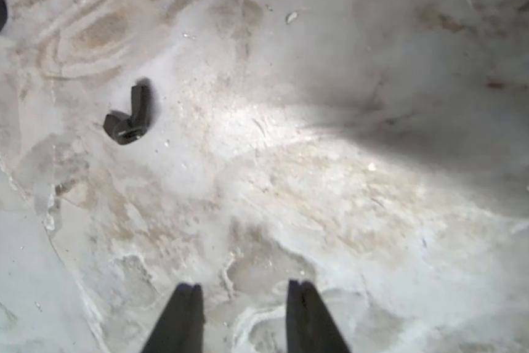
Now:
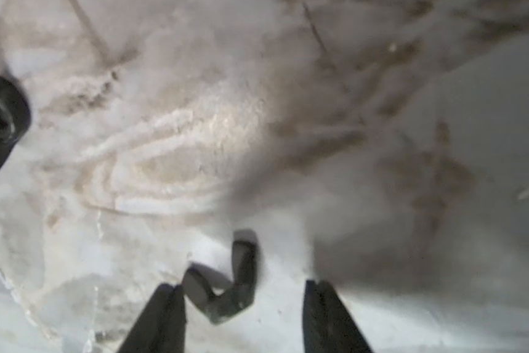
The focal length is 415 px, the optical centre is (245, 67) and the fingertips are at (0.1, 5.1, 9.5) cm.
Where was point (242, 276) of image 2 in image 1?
[138, 112]
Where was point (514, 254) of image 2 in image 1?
[294, 63]
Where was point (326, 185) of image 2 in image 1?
[183, 32]
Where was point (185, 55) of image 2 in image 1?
out of view
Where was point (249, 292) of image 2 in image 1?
[146, 126]
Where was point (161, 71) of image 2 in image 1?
out of view
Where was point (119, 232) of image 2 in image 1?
[66, 95]
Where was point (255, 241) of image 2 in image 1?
[148, 85]
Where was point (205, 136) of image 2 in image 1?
[111, 8]
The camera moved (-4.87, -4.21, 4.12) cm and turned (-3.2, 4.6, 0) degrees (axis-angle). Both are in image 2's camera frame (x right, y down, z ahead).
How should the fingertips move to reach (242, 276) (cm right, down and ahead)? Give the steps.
Match in image 1: (138, 112)
Lens distortion: small
With the camera's turn undone = (138, 112) rotated by (3.2, -4.6, 0) degrees = (102, 89)
Parallax in y = 89 - 276 = -187 px
Pixels from centre = 89 - 67 = 22 px
Depth = (focal length * move down - pixels from centre * move ahead) / parallax = (415 * (-4.21) - 22 * 4.12) / (-187) = (-1747.15 - 90.64) / (-187) = -1837.79 / (-187) = 9.8 cm
Right of the camera: about -0.1 cm
Down from the camera: about 4.6 cm
Offset = (right, down, depth) - fingertips = (-0.1, 4.6, 9.8) - (0.1, 5.1, 9.5) = (-0.2, -0.5, 0.3) cm
Would the fingertips close on that exact spot? yes
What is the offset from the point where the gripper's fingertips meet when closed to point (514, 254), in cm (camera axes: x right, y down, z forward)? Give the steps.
Match in image 1: (294, 63)
Lens distortion: small
With the camera's turn undone = (294, 63) rotated by (3.2, -4.6, 0) degrees = (261, 40)
Parallax in x = 261 - 514 = -253 px
Pixels from centre = 261 - 245 = 16 px
Depth = (focal length * move right - pixels from centre * move ahead) / parallax = (415 * (-4.87) - 16 * 4.12) / (-253) = (-2021.05 - 65.92) / (-253) = -2086.97 / (-253) = 8.2 cm
Right of the camera: about 5.4 cm
Down from the camera: about 3.5 cm
Offset = (right, down, depth) - fingertips = (5.4, 3.5, 8.2) - (0.1, 5.1, 9.5) = (5.3, -1.6, -1.3) cm
Would the fingertips close on that exact spot? no
